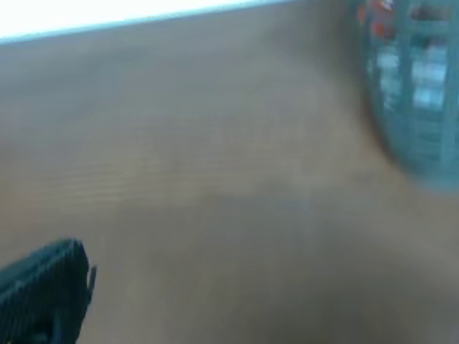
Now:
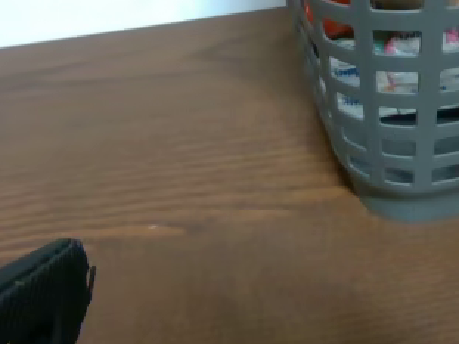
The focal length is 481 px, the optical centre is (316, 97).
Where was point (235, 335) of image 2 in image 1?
[306, 263]
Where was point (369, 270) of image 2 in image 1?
[403, 224]
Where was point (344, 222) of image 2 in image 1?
[385, 187]
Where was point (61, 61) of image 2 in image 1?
[150, 41]
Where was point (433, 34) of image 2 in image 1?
[455, 65]
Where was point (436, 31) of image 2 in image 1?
[457, 64]
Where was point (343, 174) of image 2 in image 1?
[386, 149]
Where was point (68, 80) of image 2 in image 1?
[158, 59]
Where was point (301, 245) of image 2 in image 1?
[352, 203]
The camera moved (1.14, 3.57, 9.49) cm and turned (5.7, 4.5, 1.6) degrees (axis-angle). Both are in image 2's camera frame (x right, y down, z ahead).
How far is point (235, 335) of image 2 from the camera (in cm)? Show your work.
Same point in image 1: (306, 263)
Lens distortion: small
Corrected for the turn = (306, 263) rotated by (-5.7, -4.5, -1.6) degrees = (272, 320)
Parallax in x = 272 - 235 = 37 px
Pixels from centre = 272 - 316 = -44 px
Depth = (focal length · move right - pixels from centre · move ahead) / parallax = (481 · 1.14 - (-44) · 9.49) / 37 = (548.34 - (-417.56)) / 37 = 965.9 / 37 = 26.1 cm
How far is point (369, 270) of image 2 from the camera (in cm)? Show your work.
Same point in image 1: (403, 224)
Lens distortion: small
Corrected for the turn = (403, 224) rotated by (-5.7, -4.5, -1.6) degrees = (371, 273)
Parallax in y = 273 - 270 = 3 px, too small to triangulate
Depth by eye ≈ 28.5 cm
